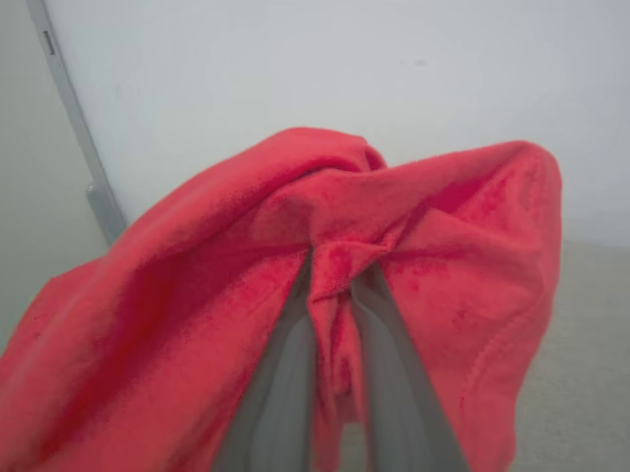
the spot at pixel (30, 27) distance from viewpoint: 0.506 meters
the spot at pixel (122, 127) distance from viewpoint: 0.625 meters
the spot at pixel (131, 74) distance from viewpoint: 0.557 meters
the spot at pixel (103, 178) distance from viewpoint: 0.705 meters
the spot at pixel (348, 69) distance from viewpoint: 0.462 meters
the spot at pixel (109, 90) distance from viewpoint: 0.586 meters
